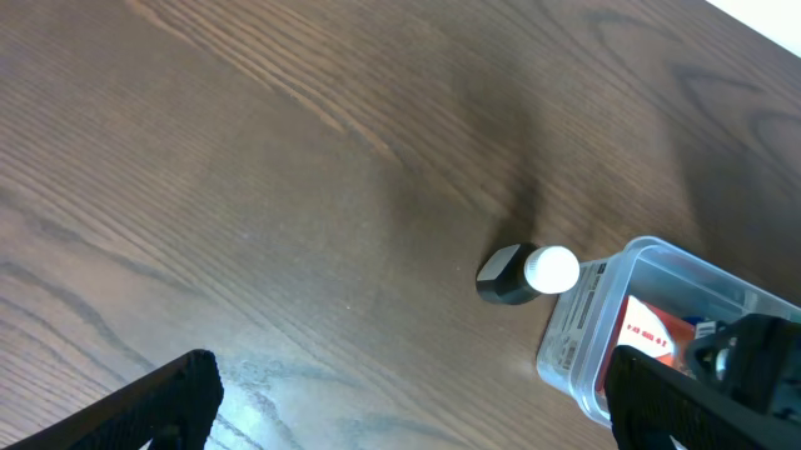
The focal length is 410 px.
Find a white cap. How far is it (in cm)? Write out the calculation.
Location: (552, 263)
Opposite edges: (525, 270), (578, 270)
Apparent size = 578 - 525 = 53 px
True size ≈ 3.3 cm
Distance = focal length * true size / apparent size = 410 * 3.3 / 53 = 25.5 cm
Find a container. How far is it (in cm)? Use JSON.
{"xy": [655, 273], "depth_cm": 32.0}
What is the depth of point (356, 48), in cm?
38.7
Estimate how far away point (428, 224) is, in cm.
36.7
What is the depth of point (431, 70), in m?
0.394
